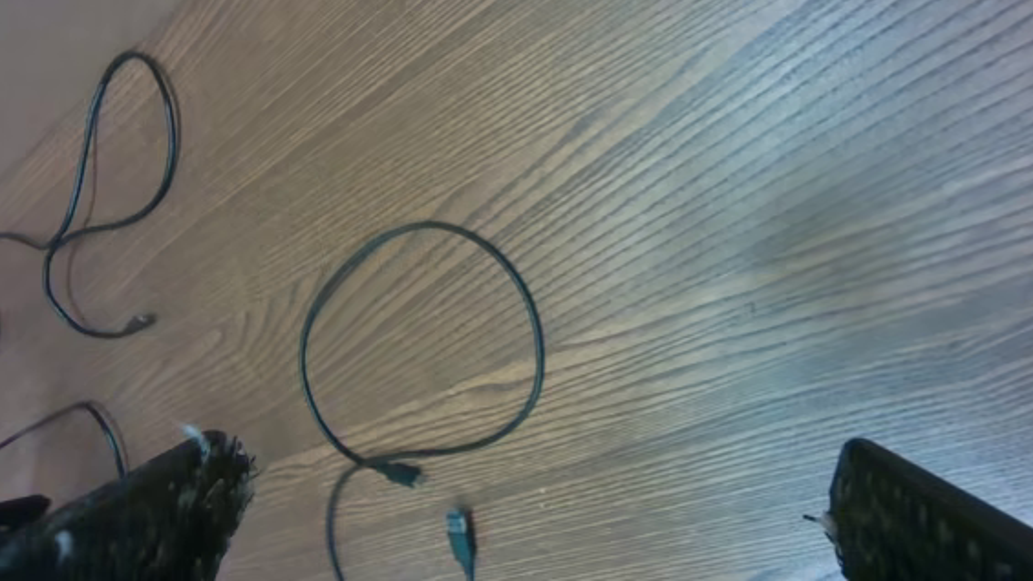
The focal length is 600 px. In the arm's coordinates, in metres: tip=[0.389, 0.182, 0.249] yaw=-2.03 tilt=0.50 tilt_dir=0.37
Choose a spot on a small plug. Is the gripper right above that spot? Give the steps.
Small plug: at (461, 527)
Spot straight below the gripper: (721, 271)
Gap right in the picture ~ -0.165 m
Gap up in the picture ~ -0.186 m
Picture right, in the arm's axes = (cos(yaw), sin(yaw)) = (cos(-2.03), sin(-2.03)) = (-0.443, -0.896)
Picture up, in the arm's axes = (-sin(yaw), cos(yaw)) = (0.896, -0.443)
Move = gap right * picture right + gap up * picture up = -0.165 * (-0.443, -0.896) + (-0.186) * (0.896, -0.443) = (-0.094, 0.230) m
Goal = tip + move = (0.389, 0.182) + (-0.094, 0.230) = (0.295, 0.412) m
Distance to move = sqrt((-0.094)**2 + 0.230**2) = 0.248 m
Lined up (within 0.02 m)? 0.248 >= 0.02, so no
